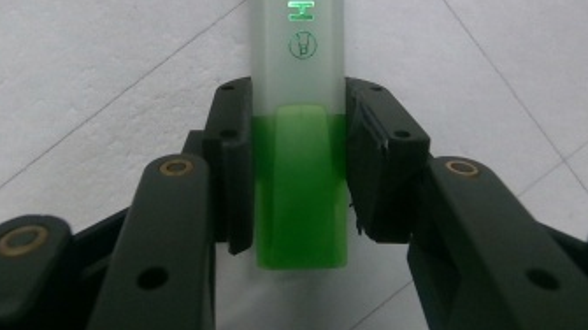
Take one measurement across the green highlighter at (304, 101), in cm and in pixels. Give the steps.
Real size ≈ 2.2 cm
Edges: (254, 103), (343, 101)
Size in the image = sqrt((343 - 254)^2 + (103 - 101)^2) = 89 px
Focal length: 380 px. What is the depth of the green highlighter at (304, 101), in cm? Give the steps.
Distance from the camera = focal length * real size / size in the image = 380 * 2.2 / 89 = 9.4 cm
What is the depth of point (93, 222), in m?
0.11
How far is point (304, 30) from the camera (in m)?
0.09
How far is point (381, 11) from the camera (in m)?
0.11
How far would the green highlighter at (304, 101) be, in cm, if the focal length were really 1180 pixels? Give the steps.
Distance from the camera = focal length * real size / size in the image = 1180 * 2.2 / 89 = 29.2 cm
